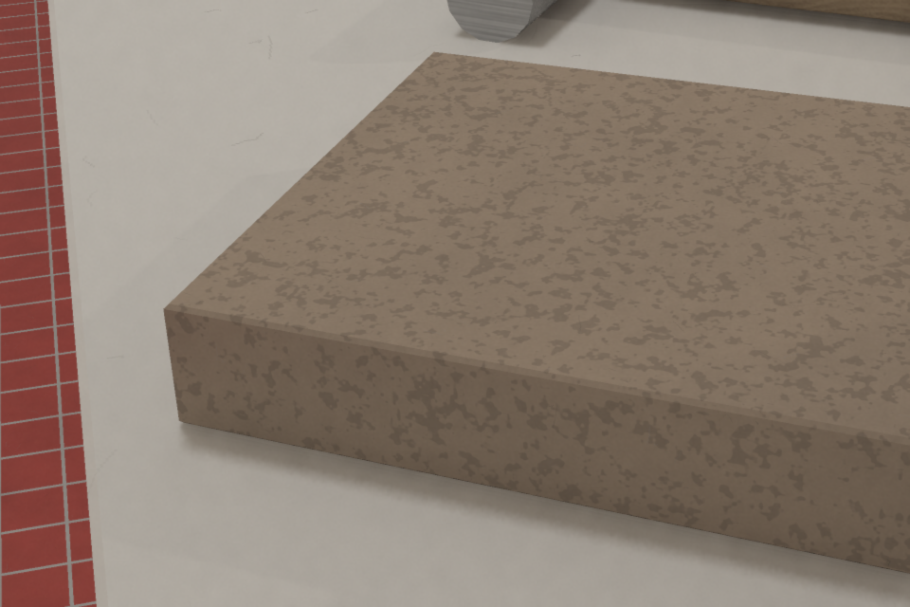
Prompt: What depth does the camera see the spot at x=444, y=388 at? Measure in mm.
Response: ~279 mm

Prompt: What is the Euclidean distance between the spot at x=264, y=203 and the spot at x=444, y=388? Measure in mm.
Response: ~120 mm

Prompt: How far do you reckon the spot at x=2, y=505 is from the spot at x=404, y=322? Measure in mm.
Response: ~1129 mm

Prompt: The spot at x=404, y=322: more than 400 mm from the lens or not? True or false?
Response: false

